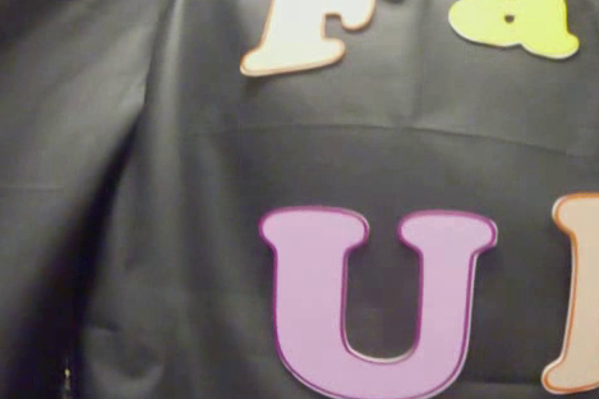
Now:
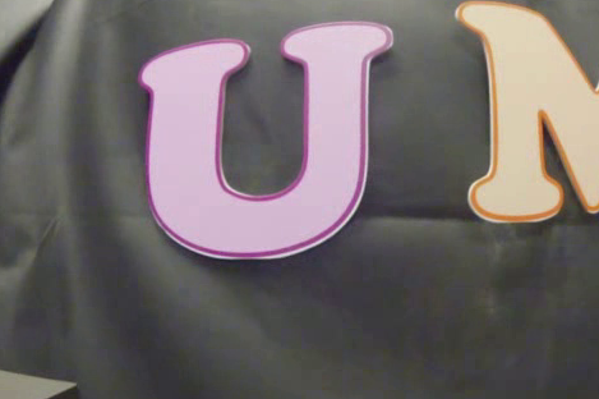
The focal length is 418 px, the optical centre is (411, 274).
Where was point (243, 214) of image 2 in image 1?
[363, 371]
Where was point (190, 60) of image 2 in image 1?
[312, 225]
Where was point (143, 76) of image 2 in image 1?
[264, 228]
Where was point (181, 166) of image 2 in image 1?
[308, 326]
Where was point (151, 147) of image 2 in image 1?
[278, 302]
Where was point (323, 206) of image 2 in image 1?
[430, 373]
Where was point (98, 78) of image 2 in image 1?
[208, 205]
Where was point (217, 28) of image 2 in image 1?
[332, 187]
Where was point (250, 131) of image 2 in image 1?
[367, 297]
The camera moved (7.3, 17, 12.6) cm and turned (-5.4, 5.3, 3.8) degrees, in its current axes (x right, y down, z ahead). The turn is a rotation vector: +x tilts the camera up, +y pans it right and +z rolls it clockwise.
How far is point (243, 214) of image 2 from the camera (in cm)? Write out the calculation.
Match in image 1: (363, 371)
Lens distortion: too large to triangulate
Depth ≈ 41.1 cm
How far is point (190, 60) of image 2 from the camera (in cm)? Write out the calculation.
Match in image 1: (312, 225)
Lens distortion: too large to triangulate
Depth ≈ 38.5 cm
